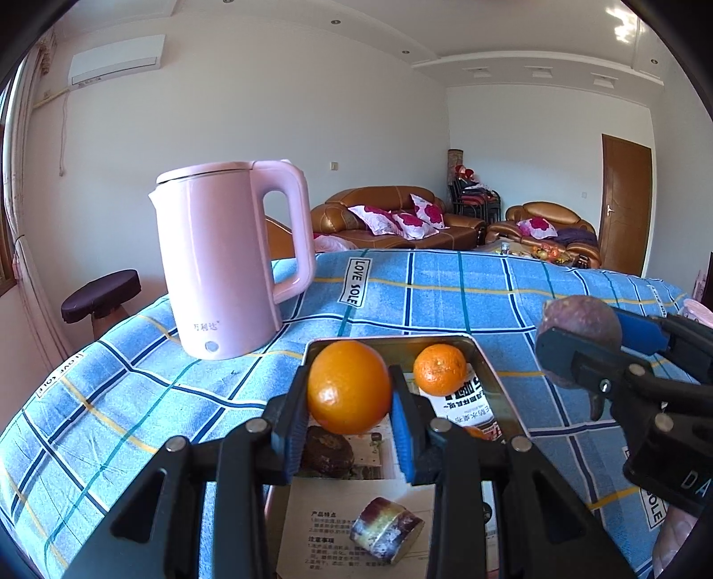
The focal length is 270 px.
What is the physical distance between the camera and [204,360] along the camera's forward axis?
28.1 centimetres

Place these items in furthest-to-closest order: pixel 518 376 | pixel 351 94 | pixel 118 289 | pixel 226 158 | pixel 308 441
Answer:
pixel 351 94, pixel 226 158, pixel 118 289, pixel 518 376, pixel 308 441

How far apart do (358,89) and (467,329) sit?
3.21 m

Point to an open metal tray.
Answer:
(488, 371)

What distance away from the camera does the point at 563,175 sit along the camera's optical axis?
264.6 cm

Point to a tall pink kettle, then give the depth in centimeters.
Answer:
(231, 263), 26.5 centimeters

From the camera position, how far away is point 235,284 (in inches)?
10.76

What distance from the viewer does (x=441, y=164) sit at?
3.69 m

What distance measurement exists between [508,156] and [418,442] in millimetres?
4531

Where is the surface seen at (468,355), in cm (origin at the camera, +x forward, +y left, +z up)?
(22.7, -10.8, -4.6)

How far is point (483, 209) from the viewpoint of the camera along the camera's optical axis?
3.31 meters

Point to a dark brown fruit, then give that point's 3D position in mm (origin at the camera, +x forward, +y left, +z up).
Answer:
(327,453), at (149, 13, -91)

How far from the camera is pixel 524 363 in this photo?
0.24 m

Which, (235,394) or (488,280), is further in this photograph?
(488,280)

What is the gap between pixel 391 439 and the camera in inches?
7.29

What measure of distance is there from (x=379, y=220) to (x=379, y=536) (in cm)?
228.3

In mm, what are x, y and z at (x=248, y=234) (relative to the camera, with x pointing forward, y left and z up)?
(271, 106, 75)

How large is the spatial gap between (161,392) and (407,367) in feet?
0.83

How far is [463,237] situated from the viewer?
270.7cm

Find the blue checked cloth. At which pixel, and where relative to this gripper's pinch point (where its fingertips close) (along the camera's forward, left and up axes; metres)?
(446, 302), offset (0.220, -0.132, 0.037)

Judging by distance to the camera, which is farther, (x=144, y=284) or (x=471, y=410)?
(x=144, y=284)
